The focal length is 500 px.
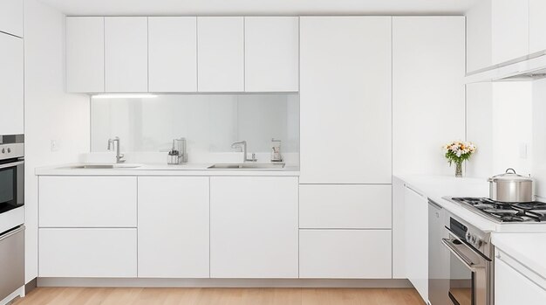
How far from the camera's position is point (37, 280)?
4.09 meters

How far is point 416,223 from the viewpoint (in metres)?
3.54

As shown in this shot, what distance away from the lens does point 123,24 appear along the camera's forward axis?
419 cm

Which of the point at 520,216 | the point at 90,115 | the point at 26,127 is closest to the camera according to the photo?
the point at 520,216

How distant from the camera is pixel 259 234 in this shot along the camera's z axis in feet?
13.1

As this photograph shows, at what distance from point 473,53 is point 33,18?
3.34 metres

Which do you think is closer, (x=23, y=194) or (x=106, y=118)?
(x=23, y=194)

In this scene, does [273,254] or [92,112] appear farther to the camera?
[92,112]

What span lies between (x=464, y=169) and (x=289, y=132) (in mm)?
1542

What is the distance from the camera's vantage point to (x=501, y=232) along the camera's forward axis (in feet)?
6.78

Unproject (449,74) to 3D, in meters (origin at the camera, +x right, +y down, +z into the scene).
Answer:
(1.40, -0.62, 3.99)

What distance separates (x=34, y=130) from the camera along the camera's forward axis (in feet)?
12.5

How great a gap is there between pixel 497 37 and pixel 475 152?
4.14 feet

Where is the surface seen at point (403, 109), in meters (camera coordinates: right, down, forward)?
(1.04, -0.34, 4.00)

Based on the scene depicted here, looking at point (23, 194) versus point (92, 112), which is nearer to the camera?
point (23, 194)

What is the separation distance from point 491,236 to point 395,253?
1.97m

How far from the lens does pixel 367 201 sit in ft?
13.1

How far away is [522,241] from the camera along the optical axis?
1.91 m

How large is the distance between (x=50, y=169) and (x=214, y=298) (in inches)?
64.9

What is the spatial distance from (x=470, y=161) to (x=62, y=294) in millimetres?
3338

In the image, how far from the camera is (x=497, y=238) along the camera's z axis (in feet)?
6.59

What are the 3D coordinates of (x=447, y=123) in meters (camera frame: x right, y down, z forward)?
(1.39, -0.23, 4.01)

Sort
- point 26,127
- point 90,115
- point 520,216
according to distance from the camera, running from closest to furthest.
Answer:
point 520,216
point 26,127
point 90,115
